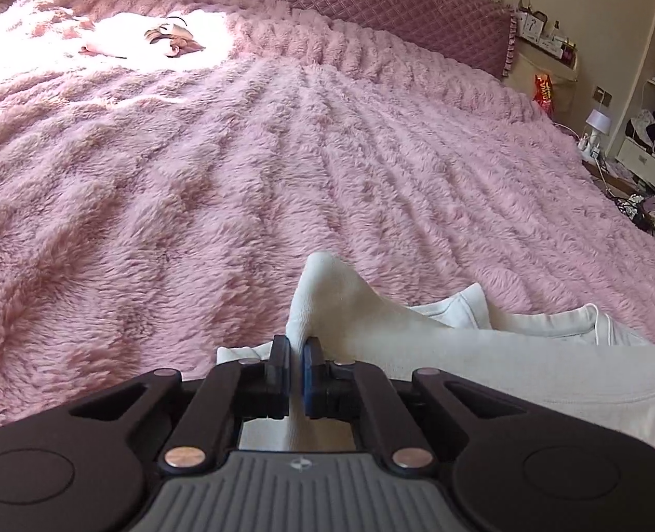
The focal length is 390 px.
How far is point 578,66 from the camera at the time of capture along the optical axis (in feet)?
5.371

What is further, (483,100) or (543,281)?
(483,100)

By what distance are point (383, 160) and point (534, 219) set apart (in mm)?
249

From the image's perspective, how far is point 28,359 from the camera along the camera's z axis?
0.155 metres

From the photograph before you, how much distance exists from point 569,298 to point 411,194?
228mm

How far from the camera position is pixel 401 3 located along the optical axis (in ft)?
4.704

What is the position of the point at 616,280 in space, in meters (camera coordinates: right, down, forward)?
(0.427, 0.025, 0.453)

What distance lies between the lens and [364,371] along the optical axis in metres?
0.102

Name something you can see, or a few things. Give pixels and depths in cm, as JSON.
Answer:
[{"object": "fluffy pink bed blanket", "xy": [193, 192], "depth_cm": 33.3}]

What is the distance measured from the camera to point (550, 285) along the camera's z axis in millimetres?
374

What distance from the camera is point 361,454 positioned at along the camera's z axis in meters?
0.063

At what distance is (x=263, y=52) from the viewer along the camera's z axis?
1093 millimetres

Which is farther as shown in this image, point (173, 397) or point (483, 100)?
point (483, 100)

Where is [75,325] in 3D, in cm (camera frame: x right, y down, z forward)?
(-14.1, 3.5, 18.3)

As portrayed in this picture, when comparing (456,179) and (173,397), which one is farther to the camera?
(456,179)

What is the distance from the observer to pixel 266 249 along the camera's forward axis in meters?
0.297

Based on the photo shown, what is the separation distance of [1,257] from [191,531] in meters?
0.254

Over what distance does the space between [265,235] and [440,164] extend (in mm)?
386
